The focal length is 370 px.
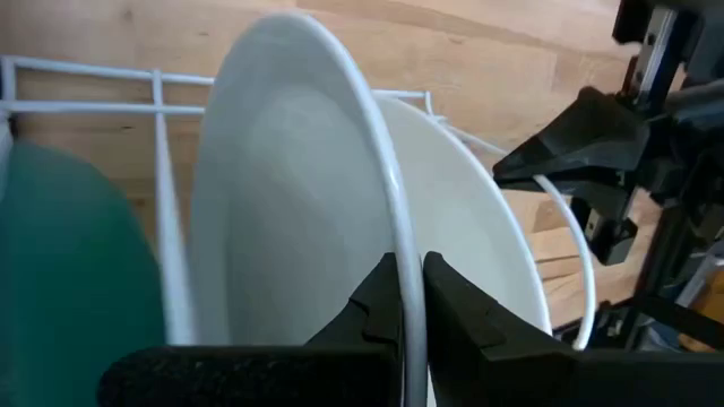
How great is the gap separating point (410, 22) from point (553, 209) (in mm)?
323

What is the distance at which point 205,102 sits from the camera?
248 mm

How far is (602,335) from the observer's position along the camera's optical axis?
0.754 meters

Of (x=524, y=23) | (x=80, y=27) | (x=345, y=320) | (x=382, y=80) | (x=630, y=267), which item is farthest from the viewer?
(x=630, y=267)

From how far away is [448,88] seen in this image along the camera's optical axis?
1.119 feet

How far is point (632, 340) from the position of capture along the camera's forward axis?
2.387ft

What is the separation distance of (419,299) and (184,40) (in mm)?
235

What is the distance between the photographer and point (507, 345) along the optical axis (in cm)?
5.7

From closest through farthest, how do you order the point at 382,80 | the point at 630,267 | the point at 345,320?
the point at 345,320, the point at 382,80, the point at 630,267

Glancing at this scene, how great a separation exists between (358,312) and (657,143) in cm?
23.3

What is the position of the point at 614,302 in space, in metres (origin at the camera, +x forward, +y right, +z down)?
(0.679, 0.467, 0.179)

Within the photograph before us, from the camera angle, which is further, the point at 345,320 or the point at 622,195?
the point at 622,195

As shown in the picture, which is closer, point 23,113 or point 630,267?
point 23,113

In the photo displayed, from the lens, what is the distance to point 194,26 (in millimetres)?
232

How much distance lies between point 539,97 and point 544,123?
0.035 m

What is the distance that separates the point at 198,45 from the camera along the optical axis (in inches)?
9.29

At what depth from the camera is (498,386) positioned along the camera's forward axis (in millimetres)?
50

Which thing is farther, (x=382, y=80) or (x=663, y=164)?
(x=382, y=80)

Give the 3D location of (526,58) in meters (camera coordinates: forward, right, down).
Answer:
(0.375, 0.166, -0.154)

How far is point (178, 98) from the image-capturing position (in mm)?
240

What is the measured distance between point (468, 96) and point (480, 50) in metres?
0.043

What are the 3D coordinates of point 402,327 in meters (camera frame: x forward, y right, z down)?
(0.070, 0.007, 0.023)

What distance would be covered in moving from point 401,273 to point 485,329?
0.025 m
